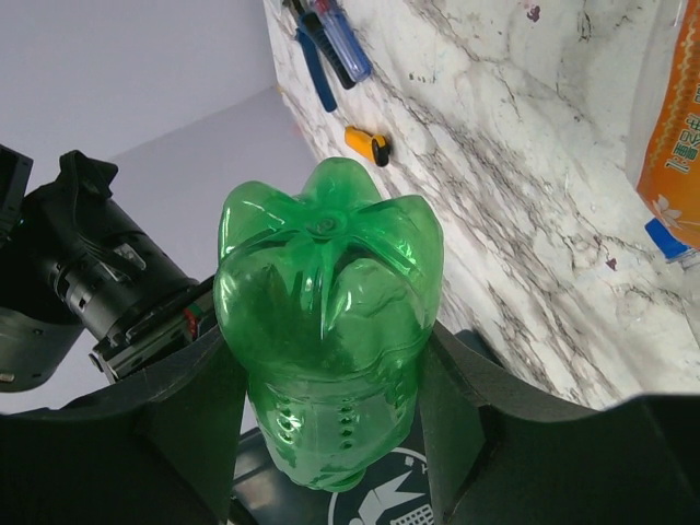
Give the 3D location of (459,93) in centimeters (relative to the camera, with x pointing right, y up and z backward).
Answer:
(8.0, 13.1, -32.1)

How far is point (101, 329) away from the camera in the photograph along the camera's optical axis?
0.688ft

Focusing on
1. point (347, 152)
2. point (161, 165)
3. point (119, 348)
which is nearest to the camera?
point (119, 348)

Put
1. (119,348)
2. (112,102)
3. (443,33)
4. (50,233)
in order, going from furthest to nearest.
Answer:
(112,102)
(443,33)
(50,233)
(119,348)

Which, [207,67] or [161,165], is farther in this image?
[161,165]

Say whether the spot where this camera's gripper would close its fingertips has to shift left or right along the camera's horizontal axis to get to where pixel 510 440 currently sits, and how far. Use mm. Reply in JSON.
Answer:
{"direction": "right", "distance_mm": 27}

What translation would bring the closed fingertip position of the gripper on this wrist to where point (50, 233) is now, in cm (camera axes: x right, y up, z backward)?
(-15.2, 3.7, -7.3)

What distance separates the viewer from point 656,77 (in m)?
0.117

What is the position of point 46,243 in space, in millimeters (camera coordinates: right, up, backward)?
(-161, 13, -222)

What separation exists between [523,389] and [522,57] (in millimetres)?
232

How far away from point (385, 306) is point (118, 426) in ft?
0.191

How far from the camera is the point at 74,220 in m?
0.223

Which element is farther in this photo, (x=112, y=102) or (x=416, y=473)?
(x=112, y=102)

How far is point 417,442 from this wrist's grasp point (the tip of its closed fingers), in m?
0.351

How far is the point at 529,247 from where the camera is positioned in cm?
33.6

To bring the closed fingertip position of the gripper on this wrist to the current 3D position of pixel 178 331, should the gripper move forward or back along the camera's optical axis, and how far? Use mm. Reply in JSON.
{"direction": "forward", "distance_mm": 48}

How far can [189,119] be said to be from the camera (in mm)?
870

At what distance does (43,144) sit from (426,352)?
0.856m

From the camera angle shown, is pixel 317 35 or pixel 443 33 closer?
pixel 443 33

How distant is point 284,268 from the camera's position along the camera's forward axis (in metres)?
0.098

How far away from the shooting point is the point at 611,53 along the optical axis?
19.8 cm

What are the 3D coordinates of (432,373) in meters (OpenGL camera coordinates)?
(0.020, -0.026, -0.107)

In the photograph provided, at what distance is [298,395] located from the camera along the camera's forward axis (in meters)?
0.111

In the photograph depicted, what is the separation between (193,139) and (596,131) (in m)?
0.817

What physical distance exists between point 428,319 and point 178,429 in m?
0.063

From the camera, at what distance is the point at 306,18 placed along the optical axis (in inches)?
19.35

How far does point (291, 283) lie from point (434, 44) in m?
0.290
